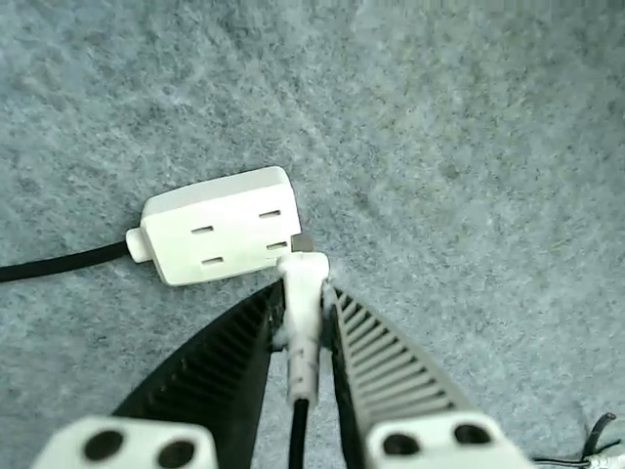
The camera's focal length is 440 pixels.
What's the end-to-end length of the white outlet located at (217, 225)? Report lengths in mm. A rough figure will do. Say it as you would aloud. Fifty-seven millimetres.
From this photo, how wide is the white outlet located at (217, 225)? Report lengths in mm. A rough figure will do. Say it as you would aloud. Thirty-four millimetres.
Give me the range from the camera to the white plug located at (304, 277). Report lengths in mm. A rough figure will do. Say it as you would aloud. One hundred thirty-one millimetres.
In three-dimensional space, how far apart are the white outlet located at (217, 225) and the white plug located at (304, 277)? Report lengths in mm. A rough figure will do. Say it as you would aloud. Thirty-four millimetres.
